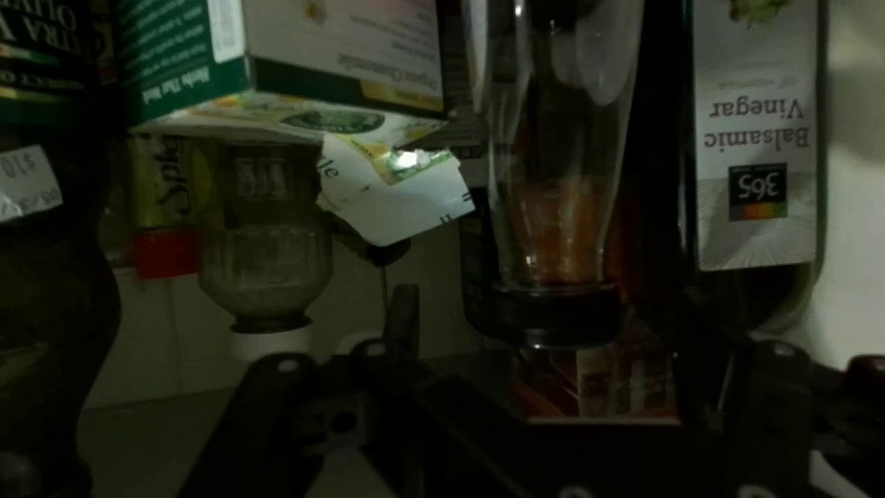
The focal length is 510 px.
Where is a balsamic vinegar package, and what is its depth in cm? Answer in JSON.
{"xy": [751, 189], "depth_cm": 17.6}
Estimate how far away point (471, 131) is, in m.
0.183
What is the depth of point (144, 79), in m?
0.142
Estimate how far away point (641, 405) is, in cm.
25.5
